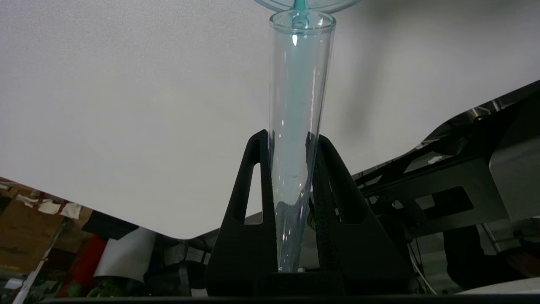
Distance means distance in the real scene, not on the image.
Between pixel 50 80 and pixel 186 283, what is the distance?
171.9 centimetres

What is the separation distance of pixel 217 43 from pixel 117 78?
9.2 centimetres

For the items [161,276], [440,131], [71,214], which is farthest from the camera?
[71,214]

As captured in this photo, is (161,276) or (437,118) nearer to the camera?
(437,118)

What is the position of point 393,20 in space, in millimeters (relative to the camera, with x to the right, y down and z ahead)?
(81, -83, 174)

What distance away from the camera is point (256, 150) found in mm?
122

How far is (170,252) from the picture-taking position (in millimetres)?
2297

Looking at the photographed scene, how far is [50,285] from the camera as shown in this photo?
2.946 metres

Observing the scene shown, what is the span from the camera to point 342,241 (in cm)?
7.6

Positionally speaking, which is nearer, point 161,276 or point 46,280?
point 161,276

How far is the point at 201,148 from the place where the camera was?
281 mm

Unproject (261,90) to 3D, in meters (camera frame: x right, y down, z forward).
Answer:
(-0.005, -0.048, 0.221)

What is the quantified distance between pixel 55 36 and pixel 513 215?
0.491 m

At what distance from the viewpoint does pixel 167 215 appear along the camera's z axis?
1.324 feet

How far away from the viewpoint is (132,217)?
0.416 metres

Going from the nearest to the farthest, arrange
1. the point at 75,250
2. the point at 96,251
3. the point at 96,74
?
the point at 96,74
the point at 96,251
the point at 75,250

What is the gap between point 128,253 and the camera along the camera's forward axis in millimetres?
2030

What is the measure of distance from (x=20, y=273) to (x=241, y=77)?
7.631 feet

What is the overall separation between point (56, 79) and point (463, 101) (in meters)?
0.334

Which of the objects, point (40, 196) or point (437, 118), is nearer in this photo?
point (437, 118)

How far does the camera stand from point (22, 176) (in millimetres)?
341

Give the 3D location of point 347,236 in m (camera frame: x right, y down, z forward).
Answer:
(0.023, 0.025, 0.077)

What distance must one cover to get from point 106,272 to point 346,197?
230.6 cm
